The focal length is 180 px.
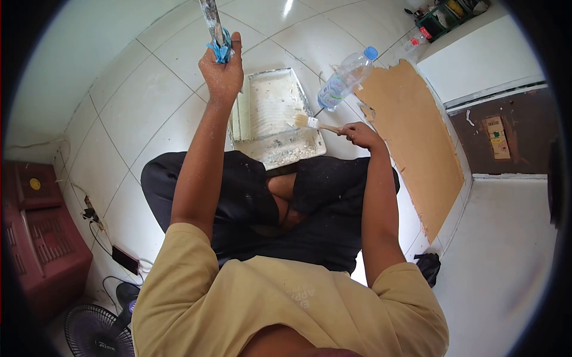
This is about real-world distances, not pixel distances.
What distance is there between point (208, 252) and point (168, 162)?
224mm

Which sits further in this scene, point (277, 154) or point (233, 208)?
point (277, 154)

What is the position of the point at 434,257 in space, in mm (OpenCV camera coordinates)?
(903, 443, 745)

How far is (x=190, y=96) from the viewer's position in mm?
569

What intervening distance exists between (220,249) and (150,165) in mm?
261

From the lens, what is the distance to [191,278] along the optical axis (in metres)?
0.217

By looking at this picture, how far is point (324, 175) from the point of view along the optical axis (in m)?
0.492

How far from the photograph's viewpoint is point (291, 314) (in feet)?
0.659

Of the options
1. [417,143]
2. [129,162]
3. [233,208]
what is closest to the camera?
[233,208]

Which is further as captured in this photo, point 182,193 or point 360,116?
point 360,116

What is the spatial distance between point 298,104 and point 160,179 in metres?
0.503

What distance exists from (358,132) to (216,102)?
0.383 m

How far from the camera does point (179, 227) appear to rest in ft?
0.938

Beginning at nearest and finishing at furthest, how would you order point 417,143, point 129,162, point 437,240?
1. point 129,162
2. point 417,143
3. point 437,240

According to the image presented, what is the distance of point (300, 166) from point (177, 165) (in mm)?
334

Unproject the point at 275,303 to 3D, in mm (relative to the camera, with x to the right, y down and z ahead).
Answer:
(-11, 173, 221)

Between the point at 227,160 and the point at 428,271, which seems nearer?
the point at 227,160

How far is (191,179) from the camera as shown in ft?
1.007

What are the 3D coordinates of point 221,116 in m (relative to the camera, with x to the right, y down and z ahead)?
(-0.115, -0.124, 0.311)

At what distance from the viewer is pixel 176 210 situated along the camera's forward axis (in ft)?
1.000

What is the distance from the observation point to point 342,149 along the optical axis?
661 mm

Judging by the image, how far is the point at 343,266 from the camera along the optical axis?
45.6 centimetres

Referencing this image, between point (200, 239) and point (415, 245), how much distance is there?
1015mm
